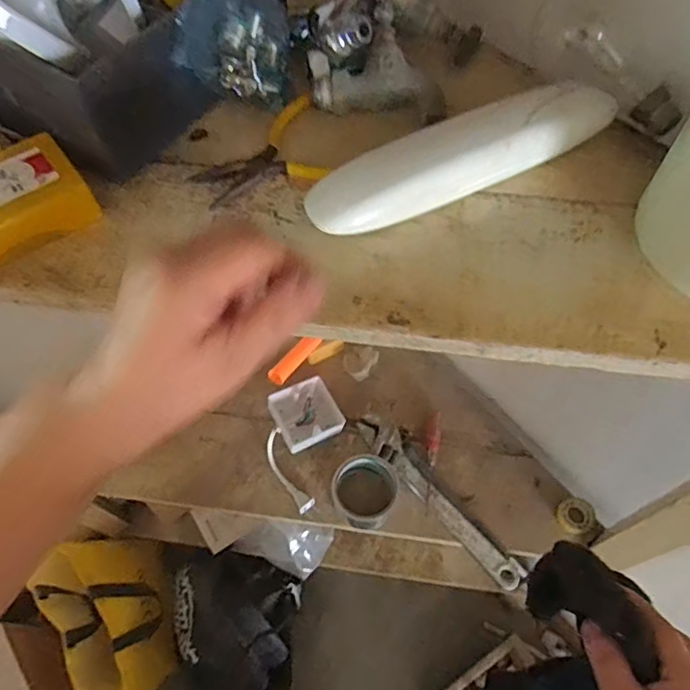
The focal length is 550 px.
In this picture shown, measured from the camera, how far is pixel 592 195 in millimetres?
350

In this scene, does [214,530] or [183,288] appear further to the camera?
[214,530]

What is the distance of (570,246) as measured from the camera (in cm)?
32.9

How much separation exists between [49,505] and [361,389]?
0.613 meters

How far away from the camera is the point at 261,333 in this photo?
0.224 meters

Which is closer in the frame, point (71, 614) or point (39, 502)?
point (39, 502)

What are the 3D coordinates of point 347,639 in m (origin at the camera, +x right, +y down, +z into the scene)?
(0.005, 0.605, 1.120)

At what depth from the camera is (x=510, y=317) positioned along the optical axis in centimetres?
30.7

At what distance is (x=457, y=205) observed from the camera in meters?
0.346

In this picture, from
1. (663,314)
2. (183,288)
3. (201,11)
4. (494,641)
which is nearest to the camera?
(183,288)

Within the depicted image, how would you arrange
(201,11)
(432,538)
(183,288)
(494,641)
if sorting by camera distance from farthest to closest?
1. (494,641)
2. (432,538)
3. (201,11)
4. (183,288)

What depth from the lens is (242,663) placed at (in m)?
0.951

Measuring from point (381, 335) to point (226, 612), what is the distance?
34.06 inches

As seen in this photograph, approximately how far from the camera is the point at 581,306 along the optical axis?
0.307m

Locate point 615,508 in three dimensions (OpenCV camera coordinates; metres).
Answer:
(0.354, 0.214, 0.715)

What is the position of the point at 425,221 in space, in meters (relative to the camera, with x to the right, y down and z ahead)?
(0.050, -0.077, 0.341)

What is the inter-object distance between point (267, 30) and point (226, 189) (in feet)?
0.418

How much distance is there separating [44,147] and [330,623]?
3.531 feet

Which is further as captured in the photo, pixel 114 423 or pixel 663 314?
pixel 663 314

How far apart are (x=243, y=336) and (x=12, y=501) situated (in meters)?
0.122

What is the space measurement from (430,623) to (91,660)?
24.45 inches

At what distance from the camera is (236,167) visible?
0.365m

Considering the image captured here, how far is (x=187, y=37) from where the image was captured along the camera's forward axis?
34.6cm
